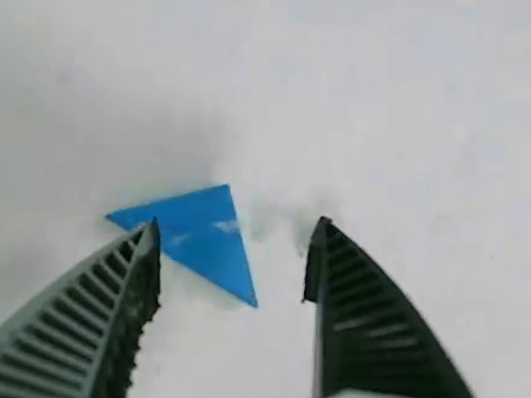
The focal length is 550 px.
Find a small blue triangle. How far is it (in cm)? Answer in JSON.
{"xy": [198, 232], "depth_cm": 14.3}
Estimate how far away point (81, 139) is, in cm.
14.8
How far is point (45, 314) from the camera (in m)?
0.10
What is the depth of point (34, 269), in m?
0.14
